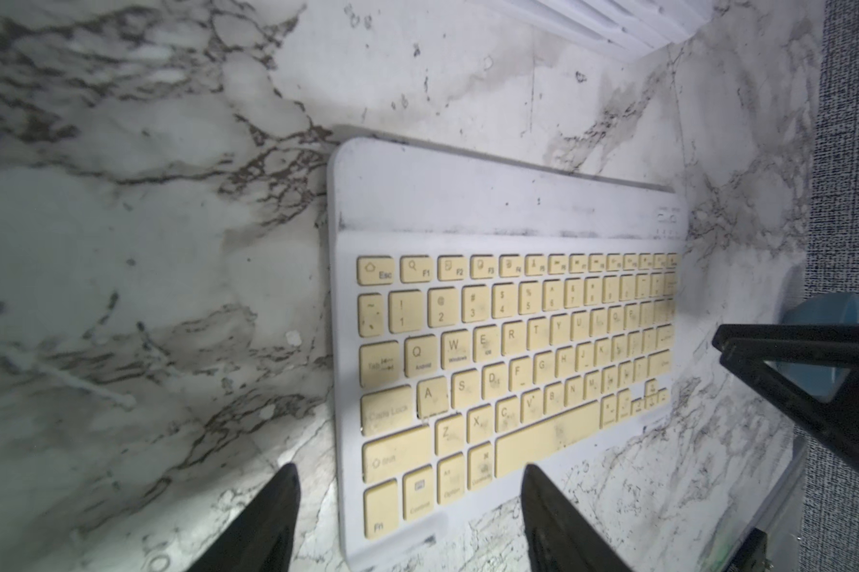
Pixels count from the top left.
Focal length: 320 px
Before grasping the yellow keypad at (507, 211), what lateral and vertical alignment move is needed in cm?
right: 4.7; up: 5.4
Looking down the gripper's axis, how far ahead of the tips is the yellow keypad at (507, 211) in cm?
8.1
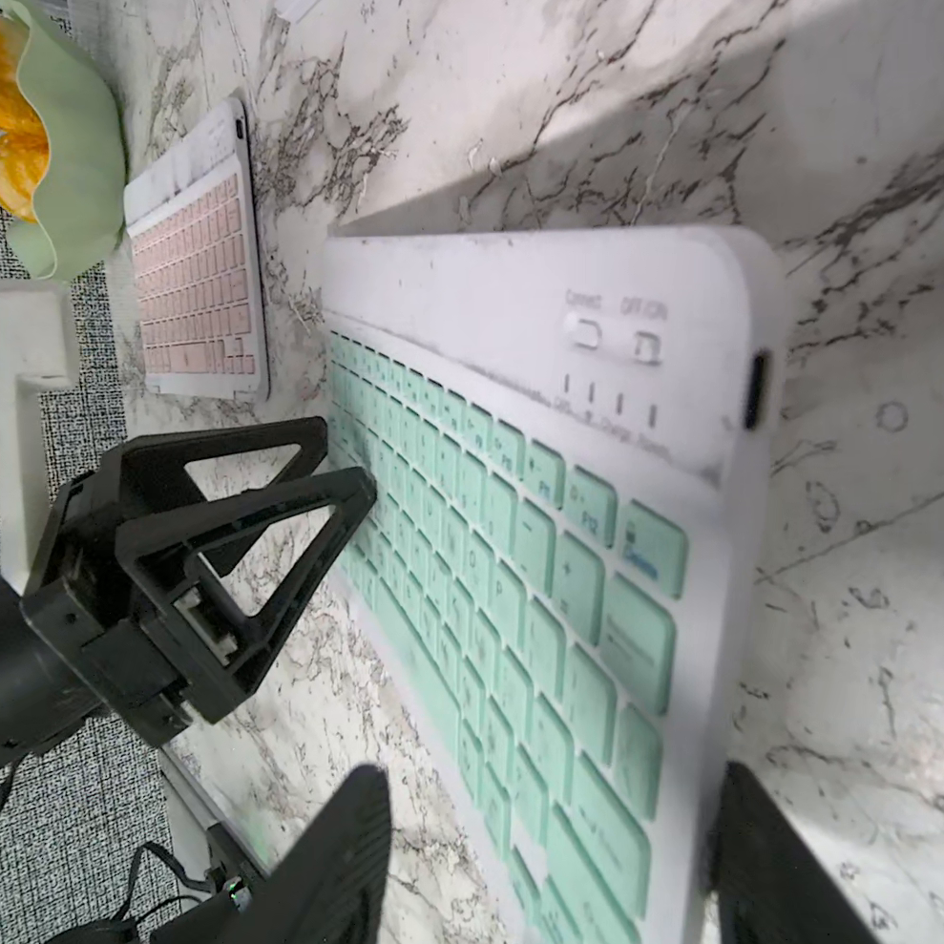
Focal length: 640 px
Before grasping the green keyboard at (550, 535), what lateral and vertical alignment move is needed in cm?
left: 0.0; up: 2.1
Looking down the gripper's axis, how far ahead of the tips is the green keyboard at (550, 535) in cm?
3.7
